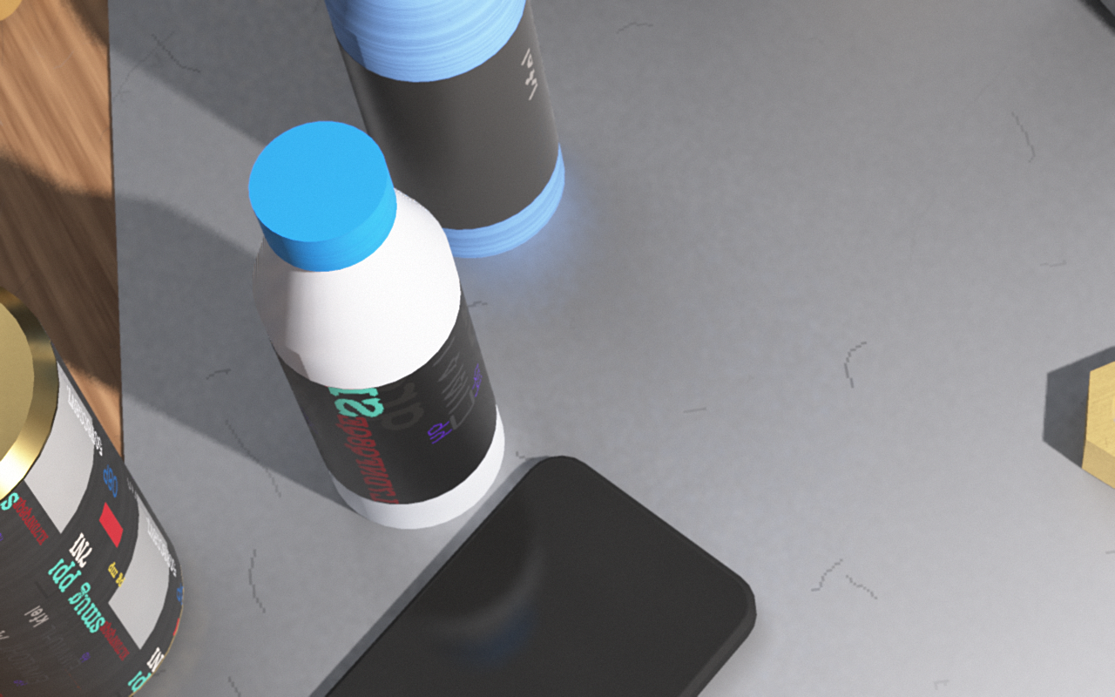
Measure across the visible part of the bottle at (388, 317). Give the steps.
Real span ≈ 4.4 cm
Endpoints: (277, 355), (462, 293)
Span in pixels = √((462 - 277)² + (355 - 293)²) = 195 px
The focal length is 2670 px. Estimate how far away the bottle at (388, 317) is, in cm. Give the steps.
Distance from the camera = focal length · real span / span in pixels = 2670 · 4.4 / 195 = 60.2 cm
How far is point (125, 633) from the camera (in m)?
0.64
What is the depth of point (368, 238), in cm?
56.9
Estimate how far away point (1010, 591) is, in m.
0.65
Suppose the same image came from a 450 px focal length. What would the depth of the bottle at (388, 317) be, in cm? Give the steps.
Distance from the camera = focal length · real span / span in pixels = 450 · 4.4 / 195 = 10.2 cm
